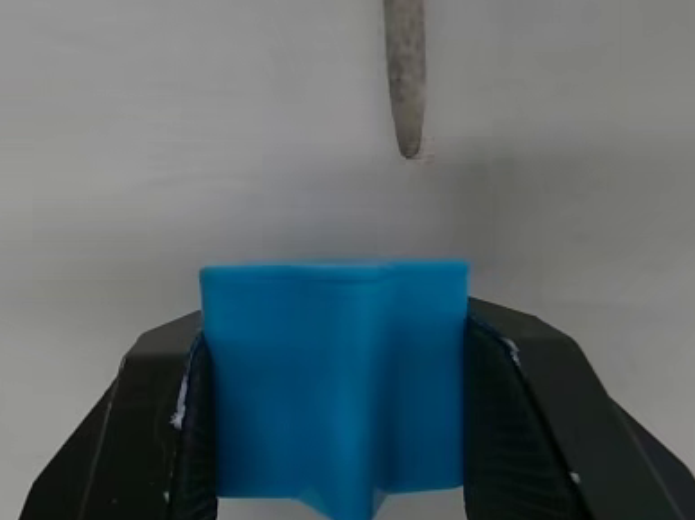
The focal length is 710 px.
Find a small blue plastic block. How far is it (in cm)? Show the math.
Position in the image: (336, 359)
Edges: (216, 394), (460, 394)
Size in pixels = 460 − 216 = 244 px
True size ≈ 2.9 cm
Depth = focal length × true size / size in pixels = 710 × 2.9 / 244 = 8.4 cm
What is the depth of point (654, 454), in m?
0.06
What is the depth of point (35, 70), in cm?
11.0
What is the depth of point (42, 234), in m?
0.11
